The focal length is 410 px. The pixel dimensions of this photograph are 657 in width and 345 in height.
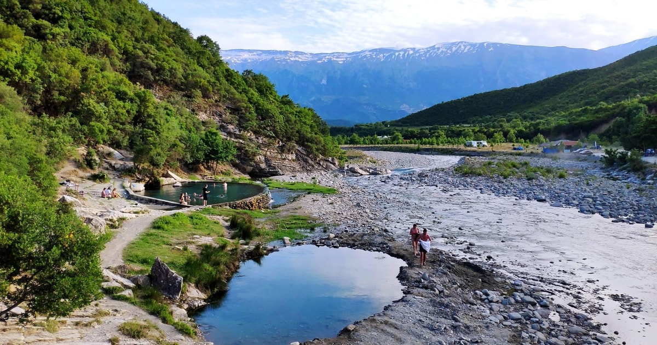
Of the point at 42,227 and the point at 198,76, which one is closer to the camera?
the point at 42,227

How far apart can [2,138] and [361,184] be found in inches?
1507

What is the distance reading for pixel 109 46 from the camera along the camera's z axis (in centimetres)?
5912

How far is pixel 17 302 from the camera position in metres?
9.42

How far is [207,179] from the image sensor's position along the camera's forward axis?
166ft

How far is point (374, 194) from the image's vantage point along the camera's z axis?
139 feet

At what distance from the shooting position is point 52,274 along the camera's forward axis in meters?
9.52

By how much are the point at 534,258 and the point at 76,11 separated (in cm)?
6881

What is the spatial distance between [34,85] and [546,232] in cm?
4753

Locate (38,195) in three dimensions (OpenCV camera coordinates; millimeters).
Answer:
(-10292, 824, 14359)

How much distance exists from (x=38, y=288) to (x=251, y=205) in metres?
24.5

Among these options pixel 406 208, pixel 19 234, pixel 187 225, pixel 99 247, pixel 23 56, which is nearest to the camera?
pixel 19 234

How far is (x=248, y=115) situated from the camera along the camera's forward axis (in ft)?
227

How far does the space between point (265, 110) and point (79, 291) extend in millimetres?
65270

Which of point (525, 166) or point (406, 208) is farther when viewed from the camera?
point (525, 166)

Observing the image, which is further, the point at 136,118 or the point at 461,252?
the point at 136,118

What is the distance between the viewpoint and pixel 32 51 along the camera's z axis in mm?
43469

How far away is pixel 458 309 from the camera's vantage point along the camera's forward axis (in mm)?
14102

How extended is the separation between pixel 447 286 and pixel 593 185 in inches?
1280

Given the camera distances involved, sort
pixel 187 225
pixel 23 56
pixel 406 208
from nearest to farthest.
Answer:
pixel 187 225 < pixel 406 208 < pixel 23 56

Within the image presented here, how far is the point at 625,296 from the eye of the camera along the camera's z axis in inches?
587

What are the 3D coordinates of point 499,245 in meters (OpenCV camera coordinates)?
(9.30, 3.97, 22.03)

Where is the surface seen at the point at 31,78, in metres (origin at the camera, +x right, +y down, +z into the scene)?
(-29.96, -9.53, 40.88)
